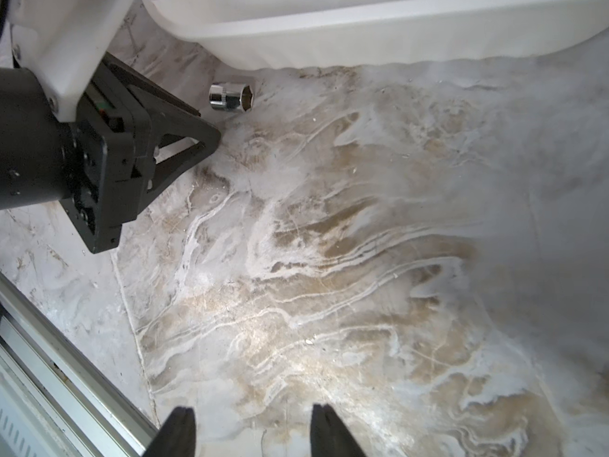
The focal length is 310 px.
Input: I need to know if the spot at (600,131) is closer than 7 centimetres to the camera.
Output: no
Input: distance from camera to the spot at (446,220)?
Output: The estimated depth of the spot at (446,220) from the camera is 18.4 centimetres.
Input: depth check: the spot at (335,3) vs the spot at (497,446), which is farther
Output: Of the two, the spot at (335,3) and the spot at (497,446), the farther is the spot at (335,3).
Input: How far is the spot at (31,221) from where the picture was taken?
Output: The distance between the lens and the spot at (31,221) is 27.8 centimetres.
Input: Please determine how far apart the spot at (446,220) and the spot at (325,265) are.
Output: Taking depth into account, the spot at (446,220) and the spot at (325,265) are 6.9 centimetres apart.
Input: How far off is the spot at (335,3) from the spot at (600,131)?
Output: From the spot at (600,131) to the spot at (335,3) it is 14.7 centimetres.
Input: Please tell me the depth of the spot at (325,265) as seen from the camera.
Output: In this image, the depth of the spot at (325,265) is roughly 20.0 centimetres.
